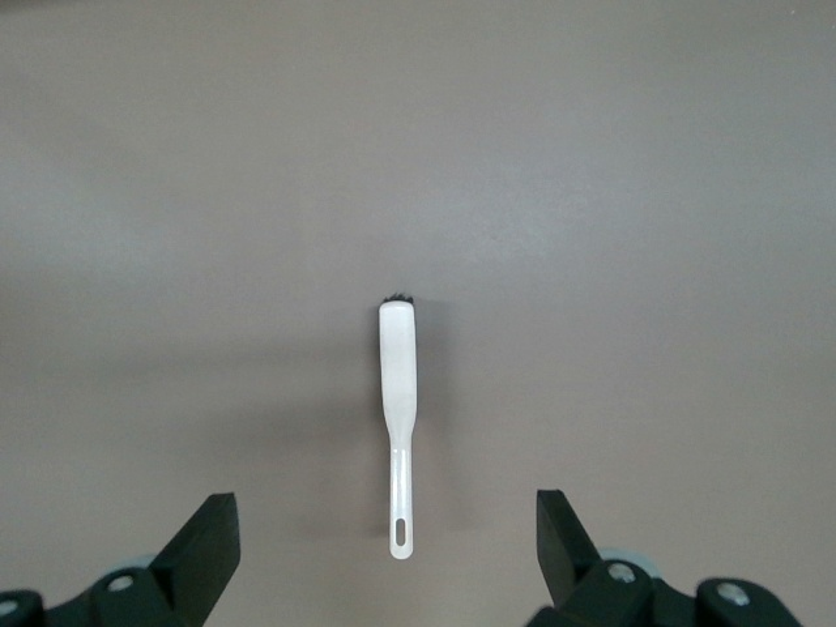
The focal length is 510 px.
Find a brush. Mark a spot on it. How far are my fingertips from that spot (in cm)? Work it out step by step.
Where the fingertips would meet: pixel (388, 499), depth ≈ 16.4 cm
Brush: pixel (399, 393), depth ≈ 55.7 cm
Forward = object depth - fingertip depth = 55.7 - 16.4 = 39.3 cm
Right of the fingertips ≈ -1.4 cm
Down from the fingertips ≈ 2.6 cm
Total distance = √(forward² + right² + down²) = √(39.3² + (-1.4)² + 2.6²) = 39.4 cm
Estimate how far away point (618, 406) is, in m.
0.603
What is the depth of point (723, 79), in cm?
56.6
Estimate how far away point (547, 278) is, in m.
0.591
